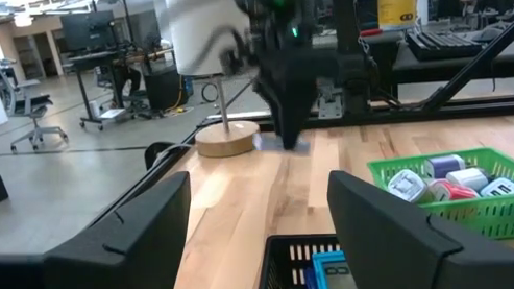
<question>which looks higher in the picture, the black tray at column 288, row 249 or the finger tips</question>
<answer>the finger tips</answer>
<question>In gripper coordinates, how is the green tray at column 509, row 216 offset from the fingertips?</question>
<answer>right 257 mm; down 137 mm; forward 175 mm</answer>
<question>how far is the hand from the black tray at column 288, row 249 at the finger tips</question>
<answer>224 mm</answer>
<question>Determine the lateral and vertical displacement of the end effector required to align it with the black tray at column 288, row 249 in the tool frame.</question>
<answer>right 42 mm; down 158 mm</answer>
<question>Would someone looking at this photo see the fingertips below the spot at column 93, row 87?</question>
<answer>yes</answer>
